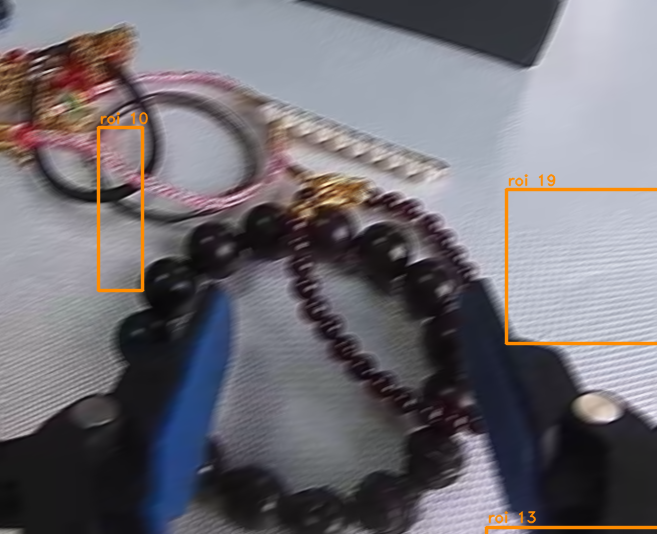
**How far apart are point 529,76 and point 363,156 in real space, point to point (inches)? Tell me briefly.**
Close to 3.2 inches.

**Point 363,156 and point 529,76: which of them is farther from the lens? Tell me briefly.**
Point 529,76.

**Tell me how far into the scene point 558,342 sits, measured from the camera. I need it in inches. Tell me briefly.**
5.9 inches from the camera.

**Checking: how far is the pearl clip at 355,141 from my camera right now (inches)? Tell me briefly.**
Its depth is about 6.7 inches.

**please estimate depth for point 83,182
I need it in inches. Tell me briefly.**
Somewhere near 6.2 inches.

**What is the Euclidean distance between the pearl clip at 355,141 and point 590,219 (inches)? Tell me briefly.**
approx 3.1 inches

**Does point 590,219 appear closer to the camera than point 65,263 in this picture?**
No

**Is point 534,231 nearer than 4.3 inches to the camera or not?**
No

